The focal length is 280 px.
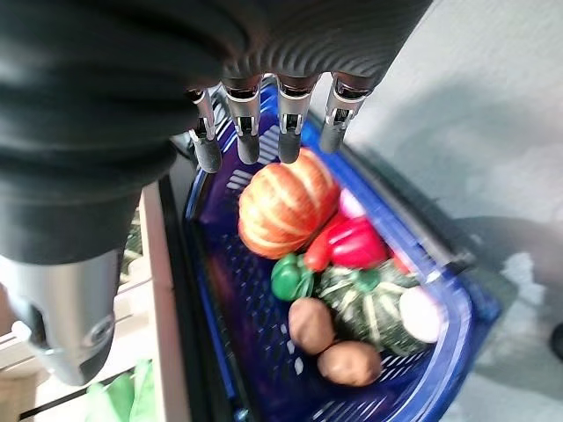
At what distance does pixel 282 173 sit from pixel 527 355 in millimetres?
519

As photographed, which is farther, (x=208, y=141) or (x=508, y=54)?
(x=508, y=54)

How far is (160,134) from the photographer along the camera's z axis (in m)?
0.062

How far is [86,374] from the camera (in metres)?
0.085

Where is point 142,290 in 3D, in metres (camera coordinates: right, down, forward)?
(-0.185, 0.098, 0.415)

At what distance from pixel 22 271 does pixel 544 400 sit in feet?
2.277

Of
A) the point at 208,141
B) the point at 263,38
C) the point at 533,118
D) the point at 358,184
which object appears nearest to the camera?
the point at 263,38

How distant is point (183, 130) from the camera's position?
70 mm

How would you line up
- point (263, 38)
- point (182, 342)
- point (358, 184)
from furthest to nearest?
point (182, 342) > point (358, 184) > point (263, 38)

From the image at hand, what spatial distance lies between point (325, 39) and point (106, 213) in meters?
0.070

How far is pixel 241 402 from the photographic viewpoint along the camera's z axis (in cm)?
37.3

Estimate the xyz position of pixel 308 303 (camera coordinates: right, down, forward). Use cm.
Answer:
(7.0, 13.8, 48.7)

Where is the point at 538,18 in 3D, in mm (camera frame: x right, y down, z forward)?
(516, -392, 515)

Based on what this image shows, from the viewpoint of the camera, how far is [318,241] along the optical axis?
19.26 inches

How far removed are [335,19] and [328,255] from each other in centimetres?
43.3

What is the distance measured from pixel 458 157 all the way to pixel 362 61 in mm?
621

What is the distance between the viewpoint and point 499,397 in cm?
48.8

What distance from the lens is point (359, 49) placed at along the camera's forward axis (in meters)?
0.080

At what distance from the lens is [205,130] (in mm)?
141

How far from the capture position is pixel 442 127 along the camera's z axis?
609mm

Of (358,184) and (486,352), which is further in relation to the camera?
(486,352)

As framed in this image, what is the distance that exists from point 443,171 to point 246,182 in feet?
1.376

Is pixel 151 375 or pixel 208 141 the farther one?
pixel 151 375
